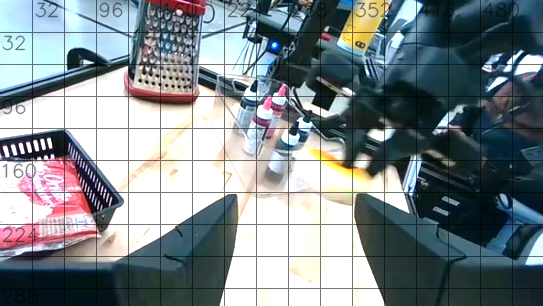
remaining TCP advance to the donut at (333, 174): 12.9 cm
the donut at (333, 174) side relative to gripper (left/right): Right
